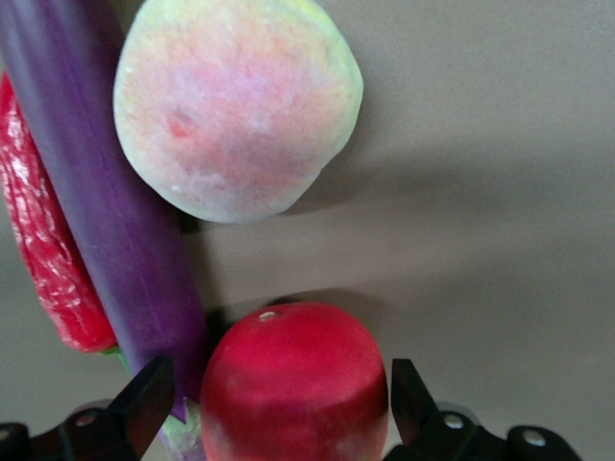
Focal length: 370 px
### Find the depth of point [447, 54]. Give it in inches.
5.8 inches

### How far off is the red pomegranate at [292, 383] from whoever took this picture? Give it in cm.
12.6 centimeters

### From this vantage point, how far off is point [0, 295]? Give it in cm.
19.4 centimeters

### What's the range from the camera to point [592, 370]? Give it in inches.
6.8 inches

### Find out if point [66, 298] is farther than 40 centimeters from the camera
no

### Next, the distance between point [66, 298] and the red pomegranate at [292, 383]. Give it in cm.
10.6 centimeters

